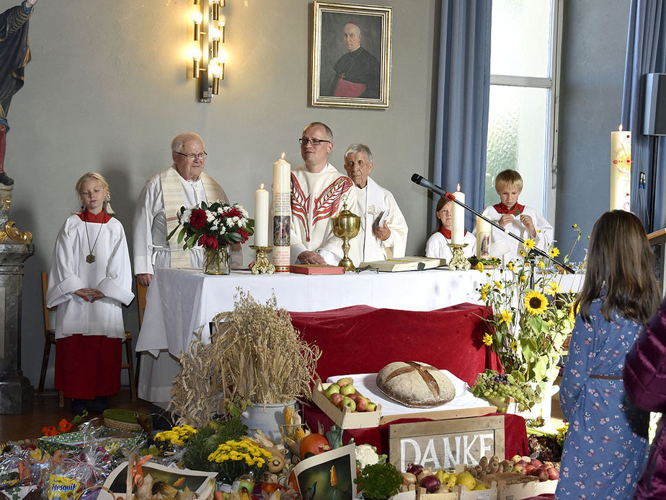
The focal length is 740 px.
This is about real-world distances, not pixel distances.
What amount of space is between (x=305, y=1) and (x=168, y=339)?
3.71 meters

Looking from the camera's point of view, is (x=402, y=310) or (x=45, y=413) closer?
(x=402, y=310)

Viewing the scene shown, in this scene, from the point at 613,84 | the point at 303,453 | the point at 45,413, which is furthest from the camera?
the point at 613,84

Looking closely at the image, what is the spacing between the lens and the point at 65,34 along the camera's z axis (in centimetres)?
583

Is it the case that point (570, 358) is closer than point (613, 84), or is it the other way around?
point (570, 358)

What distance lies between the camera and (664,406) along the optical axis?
57.1 inches

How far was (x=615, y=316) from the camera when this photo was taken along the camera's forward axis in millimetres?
2312

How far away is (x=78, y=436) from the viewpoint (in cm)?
338

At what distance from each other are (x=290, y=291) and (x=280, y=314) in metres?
0.33

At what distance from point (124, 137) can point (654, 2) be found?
4793mm

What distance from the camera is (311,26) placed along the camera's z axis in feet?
20.7

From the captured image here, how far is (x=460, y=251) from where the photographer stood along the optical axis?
13.1ft

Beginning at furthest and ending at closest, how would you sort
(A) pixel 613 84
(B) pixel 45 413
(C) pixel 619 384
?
(A) pixel 613 84 > (B) pixel 45 413 > (C) pixel 619 384

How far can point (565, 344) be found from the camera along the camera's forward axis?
454 centimetres

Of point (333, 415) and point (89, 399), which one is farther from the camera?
point (89, 399)

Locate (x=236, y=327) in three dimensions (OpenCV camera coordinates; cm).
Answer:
(-40, 32, 308)

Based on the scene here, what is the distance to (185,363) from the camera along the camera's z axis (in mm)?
3074

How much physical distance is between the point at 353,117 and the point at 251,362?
3.86 meters

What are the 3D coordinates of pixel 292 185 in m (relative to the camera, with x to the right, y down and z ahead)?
(-0.23, -0.38, 4.34)

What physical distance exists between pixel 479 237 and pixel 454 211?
27cm

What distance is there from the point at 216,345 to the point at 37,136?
3635 millimetres

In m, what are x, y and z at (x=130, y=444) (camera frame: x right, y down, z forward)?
(-0.89, 0.85, 3.24)

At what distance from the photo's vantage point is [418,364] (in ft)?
10.7
